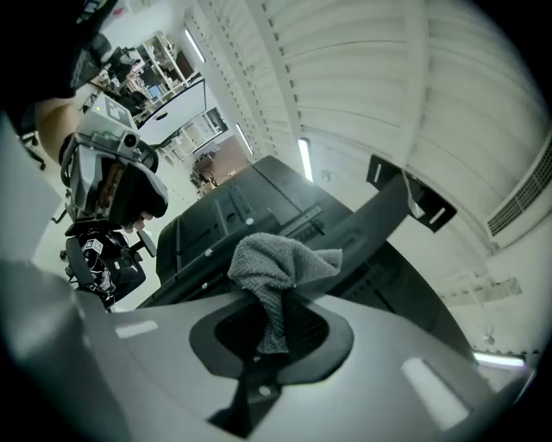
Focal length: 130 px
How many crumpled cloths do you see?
Just one
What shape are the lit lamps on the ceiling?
They are long, straight and narrow, like tubes.
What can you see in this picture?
A tilted fisheye view of a large workshop-like room shows a crumpled grey cloth in front of a dark panel, with gripper-like equipment and cluttered shelves to the left.
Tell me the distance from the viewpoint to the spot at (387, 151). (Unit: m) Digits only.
1.02
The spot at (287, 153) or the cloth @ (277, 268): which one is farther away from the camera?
spot at (287, 153)
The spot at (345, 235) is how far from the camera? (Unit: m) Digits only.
0.20
